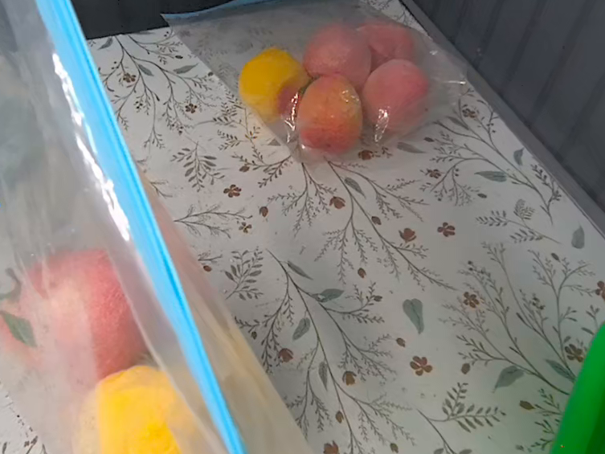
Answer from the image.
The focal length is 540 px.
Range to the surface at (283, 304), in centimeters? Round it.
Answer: About 47cm
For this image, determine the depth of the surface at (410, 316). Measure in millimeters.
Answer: About 470mm
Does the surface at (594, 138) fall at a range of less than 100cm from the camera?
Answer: Yes
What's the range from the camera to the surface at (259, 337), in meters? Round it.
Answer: About 0.44m
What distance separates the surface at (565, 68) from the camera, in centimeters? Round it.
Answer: About 58cm
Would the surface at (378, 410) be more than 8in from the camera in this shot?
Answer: Yes
